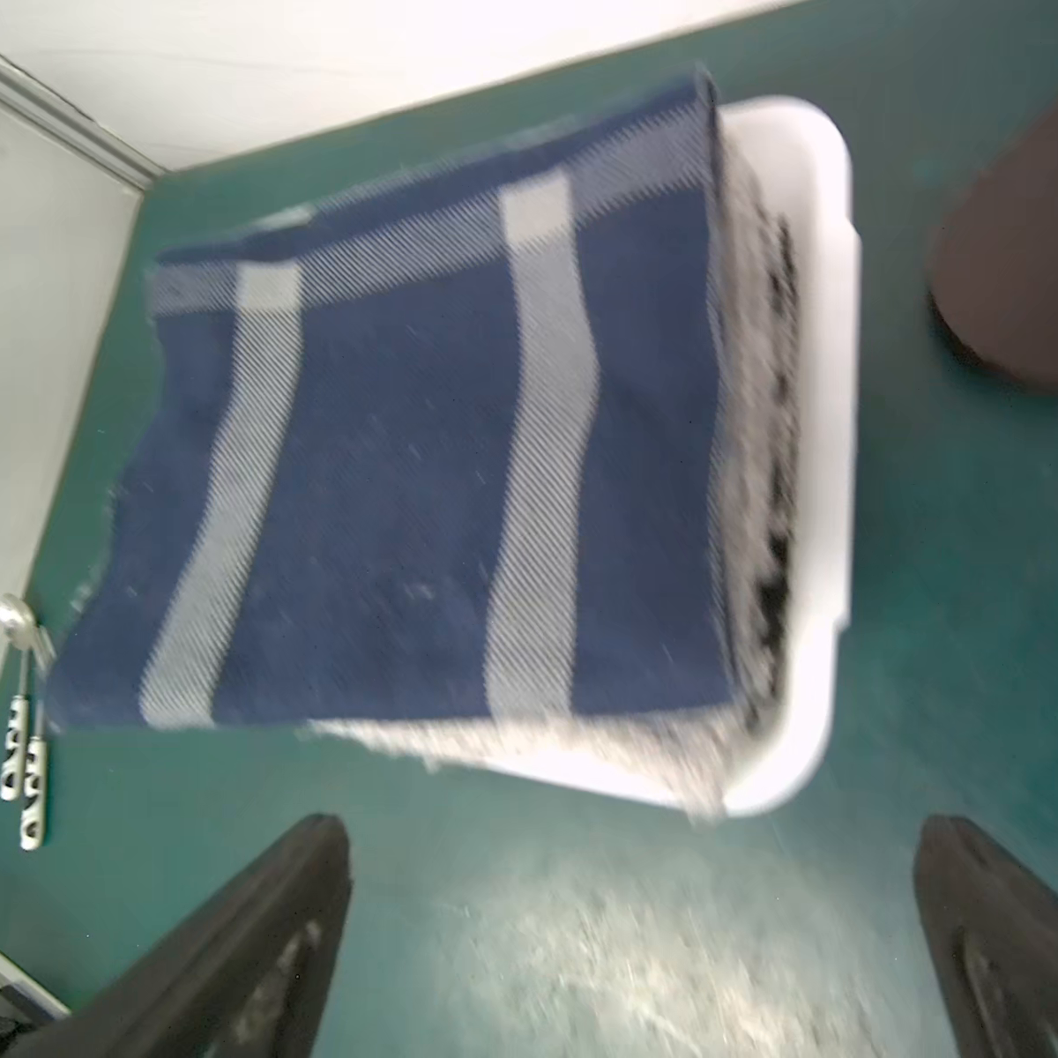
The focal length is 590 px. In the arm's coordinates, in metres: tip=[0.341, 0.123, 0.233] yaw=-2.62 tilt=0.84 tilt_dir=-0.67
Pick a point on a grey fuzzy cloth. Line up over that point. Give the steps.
Grey fuzzy cloth: at (682, 747)
Where the gripper would land: (760, 790)
Gap right in the picture ≈ -0.021 m
Gap up in the picture ≈ 0.013 m
Picture right, in the arm's axes = (cos(yaw), sin(yaw)) = (cos(-2.62), sin(-2.62)) = (-0.867, -0.498)
Picture up, in the arm's axes = (-sin(yaw), cos(yaw)) = (0.498, -0.867)
Move = gap right × picture right + gap up × picture up = -0.021 × (-0.867, -0.498) + 0.013 × (0.498, -0.867) = (0.025, -0.001) m
New position = tip + move = (0.341, 0.123) + (0.025, -0.001) = (0.366, 0.122) m
Length of the move = √(0.025² + (-0.001)²) = 0.025 m
Lined up before moving (within 0.02 m)? 0.025 ≥ 0.02, so no
